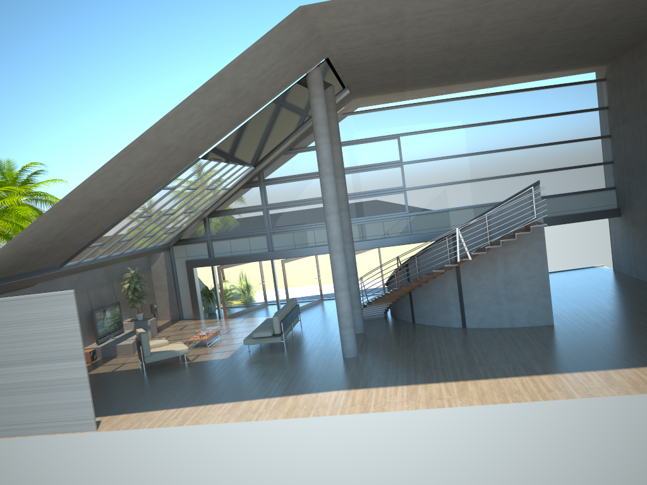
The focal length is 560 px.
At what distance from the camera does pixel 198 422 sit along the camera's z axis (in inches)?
414

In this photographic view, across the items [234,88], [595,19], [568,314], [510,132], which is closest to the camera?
[234,88]

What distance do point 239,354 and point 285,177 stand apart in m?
7.13

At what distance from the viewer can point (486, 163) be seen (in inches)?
756

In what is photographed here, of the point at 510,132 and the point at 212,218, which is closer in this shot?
the point at 510,132

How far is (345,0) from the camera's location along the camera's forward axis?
9.48 metres

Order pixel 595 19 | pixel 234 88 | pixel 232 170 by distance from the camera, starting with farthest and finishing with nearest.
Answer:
pixel 232 170
pixel 595 19
pixel 234 88

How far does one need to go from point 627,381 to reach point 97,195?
34.9ft

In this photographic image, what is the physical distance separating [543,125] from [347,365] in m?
11.6

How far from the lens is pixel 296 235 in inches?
786

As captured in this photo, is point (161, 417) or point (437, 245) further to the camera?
point (437, 245)

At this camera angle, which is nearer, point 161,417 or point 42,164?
point 161,417

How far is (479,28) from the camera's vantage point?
40.3 ft

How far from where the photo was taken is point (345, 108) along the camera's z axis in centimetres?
1971

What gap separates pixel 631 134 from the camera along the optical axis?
57.3 ft

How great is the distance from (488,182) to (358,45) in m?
8.78

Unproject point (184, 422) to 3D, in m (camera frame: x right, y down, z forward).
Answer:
(-2.65, 3.42, 10.65)

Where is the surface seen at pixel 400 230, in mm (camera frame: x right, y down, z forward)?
(2683, -405, 19420)

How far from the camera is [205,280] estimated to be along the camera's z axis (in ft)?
111

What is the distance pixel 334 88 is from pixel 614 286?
35.0ft

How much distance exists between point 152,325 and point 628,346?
46.5ft

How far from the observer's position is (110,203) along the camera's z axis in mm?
12442

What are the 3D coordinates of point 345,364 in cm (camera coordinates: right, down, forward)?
(52, 283, 1299)
